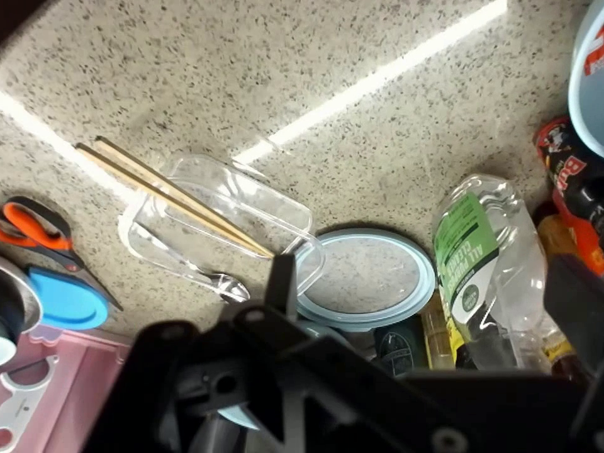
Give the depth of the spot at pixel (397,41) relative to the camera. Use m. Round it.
Approximately 0.37 m
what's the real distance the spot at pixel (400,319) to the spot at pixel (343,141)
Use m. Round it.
Approximately 0.29 m
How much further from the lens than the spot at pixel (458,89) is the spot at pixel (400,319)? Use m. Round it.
Approximately 0.22 m
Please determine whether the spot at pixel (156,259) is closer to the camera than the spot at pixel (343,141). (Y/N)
N
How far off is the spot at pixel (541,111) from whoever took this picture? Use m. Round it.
Approximately 0.41 m
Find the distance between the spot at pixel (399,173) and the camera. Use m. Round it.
Approximately 0.46 m
